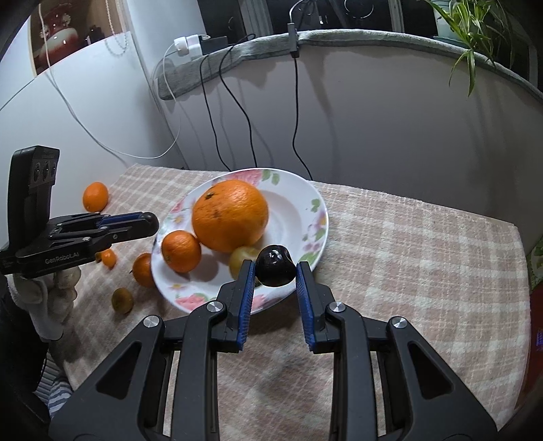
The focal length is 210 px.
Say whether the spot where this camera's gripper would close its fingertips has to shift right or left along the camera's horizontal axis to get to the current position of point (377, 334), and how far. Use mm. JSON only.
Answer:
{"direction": "right", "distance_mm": 39}

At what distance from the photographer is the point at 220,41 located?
353 mm

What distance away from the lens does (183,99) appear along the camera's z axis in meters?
0.455

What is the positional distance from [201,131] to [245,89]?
0.205 meters

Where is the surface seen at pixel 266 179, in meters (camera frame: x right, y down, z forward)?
(-0.007, -0.040, 0.240)

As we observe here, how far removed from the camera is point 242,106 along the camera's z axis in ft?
1.362

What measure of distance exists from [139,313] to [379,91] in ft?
1.509

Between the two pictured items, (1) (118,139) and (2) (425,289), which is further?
(1) (118,139)

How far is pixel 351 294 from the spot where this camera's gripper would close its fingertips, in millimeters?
75

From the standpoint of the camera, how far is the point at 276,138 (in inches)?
17.60

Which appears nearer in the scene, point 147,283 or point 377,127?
point 147,283

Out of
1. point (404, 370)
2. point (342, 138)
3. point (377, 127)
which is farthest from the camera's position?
point (342, 138)

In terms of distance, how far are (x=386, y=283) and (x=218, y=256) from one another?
0.161 m

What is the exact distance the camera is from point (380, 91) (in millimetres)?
273

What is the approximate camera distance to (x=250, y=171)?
249 millimetres

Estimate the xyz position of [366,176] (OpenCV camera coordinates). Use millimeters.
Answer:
(199, -80, 409)

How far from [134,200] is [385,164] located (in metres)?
0.495

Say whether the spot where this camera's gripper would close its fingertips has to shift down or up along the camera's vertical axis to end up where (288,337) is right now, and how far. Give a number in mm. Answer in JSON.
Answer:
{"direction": "down", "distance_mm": 59}

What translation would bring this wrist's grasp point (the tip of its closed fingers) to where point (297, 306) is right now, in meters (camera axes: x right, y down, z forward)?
(0.019, 0.039, 0.029)

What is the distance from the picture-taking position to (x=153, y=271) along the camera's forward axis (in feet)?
0.552

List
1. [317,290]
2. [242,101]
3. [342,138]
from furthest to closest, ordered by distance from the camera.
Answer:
[242,101] → [342,138] → [317,290]

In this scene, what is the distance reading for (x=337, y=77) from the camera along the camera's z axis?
0.289 m

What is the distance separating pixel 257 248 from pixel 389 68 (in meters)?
0.335

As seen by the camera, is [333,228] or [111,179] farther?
[111,179]

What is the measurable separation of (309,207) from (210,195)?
9.1cm

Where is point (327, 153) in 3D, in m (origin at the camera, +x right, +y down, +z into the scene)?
(0.113, -0.128, 0.416)

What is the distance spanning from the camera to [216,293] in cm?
16.6
